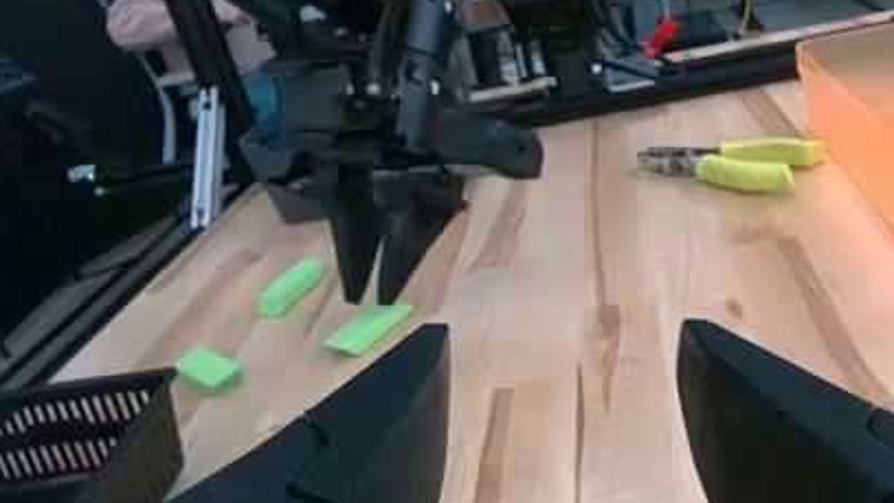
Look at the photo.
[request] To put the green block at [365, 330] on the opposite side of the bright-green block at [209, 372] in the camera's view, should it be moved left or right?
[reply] Left
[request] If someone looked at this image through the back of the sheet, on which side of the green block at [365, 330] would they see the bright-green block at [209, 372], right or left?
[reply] Right
